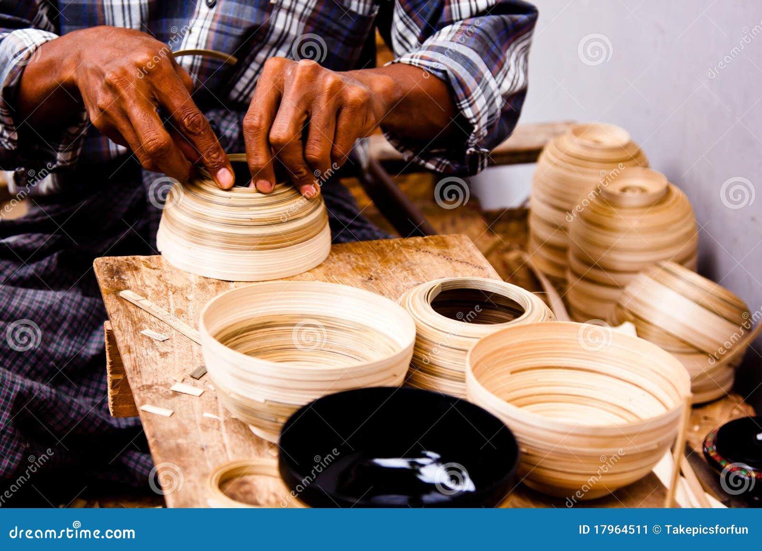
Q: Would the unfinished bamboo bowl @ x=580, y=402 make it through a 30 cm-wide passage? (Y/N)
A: Y
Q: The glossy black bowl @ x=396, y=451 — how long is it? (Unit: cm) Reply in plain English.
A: The object referred to as the glossy black bowl @ x=396, y=451 is roughly 13.5 cm long.
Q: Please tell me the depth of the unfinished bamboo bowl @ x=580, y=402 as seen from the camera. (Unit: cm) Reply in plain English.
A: The depth of the unfinished bamboo bowl @ x=580, y=402 is 73.3 cm.
